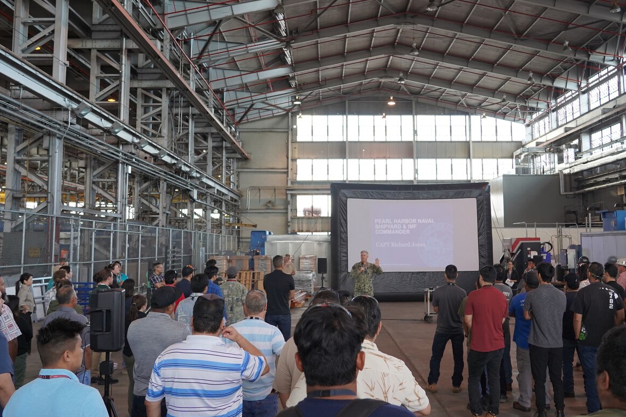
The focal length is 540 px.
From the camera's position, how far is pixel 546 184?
26.7 metres

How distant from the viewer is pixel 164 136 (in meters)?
18.1

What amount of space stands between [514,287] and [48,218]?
1085 centimetres

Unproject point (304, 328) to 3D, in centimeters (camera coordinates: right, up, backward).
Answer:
(-2, -37, -168)

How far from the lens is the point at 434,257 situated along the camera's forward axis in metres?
15.7

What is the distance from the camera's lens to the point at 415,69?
1086 inches

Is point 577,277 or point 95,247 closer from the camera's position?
point 577,277

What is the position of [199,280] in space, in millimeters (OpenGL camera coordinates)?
(-1230, -782, -6032)

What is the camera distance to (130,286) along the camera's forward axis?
22.5 ft

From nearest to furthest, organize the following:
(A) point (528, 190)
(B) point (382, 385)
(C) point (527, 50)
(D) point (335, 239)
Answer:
(B) point (382, 385) → (D) point (335, 239) → (C) point (527, 50) → (A) point (528, 190)

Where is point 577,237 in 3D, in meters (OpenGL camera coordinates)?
(10.91, -1.20, -21.71)

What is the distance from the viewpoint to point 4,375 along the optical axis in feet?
10.0

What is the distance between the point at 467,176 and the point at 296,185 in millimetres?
9899

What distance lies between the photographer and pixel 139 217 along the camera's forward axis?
20.0 metres

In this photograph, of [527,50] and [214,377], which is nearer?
[214,377]

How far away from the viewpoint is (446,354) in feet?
29.4

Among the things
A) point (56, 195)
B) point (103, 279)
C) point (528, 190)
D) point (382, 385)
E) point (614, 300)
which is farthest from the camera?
point (528, 190)

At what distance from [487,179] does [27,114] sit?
25.5 m

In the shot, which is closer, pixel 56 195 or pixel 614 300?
pixel 614 300

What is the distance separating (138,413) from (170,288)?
0.89 metres

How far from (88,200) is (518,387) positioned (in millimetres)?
11754

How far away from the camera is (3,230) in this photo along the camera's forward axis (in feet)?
34.2

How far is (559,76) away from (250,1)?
54.0ft
